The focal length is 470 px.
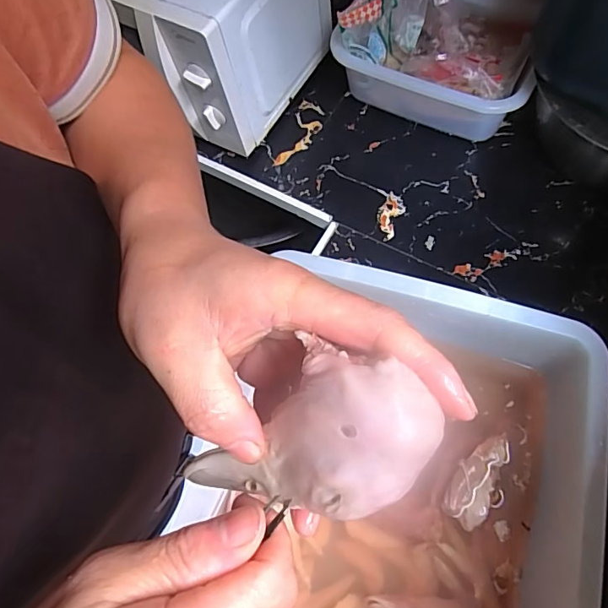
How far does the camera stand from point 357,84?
71.8 cm

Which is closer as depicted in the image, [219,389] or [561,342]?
[219,389]

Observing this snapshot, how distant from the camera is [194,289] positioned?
0.608 ft

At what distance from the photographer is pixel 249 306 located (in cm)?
18.0

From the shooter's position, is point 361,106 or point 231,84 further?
point 361,106

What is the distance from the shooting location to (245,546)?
17.5 centimetres

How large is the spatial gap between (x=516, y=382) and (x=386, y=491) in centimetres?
43.4

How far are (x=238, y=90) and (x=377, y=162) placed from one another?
0.231m

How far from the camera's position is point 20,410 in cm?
24.5

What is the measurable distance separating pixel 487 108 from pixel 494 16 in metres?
0.166

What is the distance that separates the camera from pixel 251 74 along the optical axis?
64.7 centimetres

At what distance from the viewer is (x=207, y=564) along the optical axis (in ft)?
0.571

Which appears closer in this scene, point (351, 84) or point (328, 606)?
point (328, 606)

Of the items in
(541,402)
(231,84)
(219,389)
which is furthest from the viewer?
(231,84)

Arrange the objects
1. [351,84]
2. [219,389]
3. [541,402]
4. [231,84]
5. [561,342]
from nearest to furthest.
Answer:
1. [219,389]
2. [561,342]
3. [541,402]
4. [231,84]
5. [351,84]

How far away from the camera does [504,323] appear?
18.91 inches

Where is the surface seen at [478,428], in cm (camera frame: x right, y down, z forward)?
(19.7, 13.8, 52.5)

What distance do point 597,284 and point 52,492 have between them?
2.079ft

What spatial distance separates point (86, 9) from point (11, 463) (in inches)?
9.94

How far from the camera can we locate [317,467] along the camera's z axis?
0.542ft

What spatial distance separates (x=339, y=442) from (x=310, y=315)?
4.6 centimetres

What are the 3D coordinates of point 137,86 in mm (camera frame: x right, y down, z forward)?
(-109, -146, 318)

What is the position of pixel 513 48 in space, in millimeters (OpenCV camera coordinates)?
(295, -360, 629)
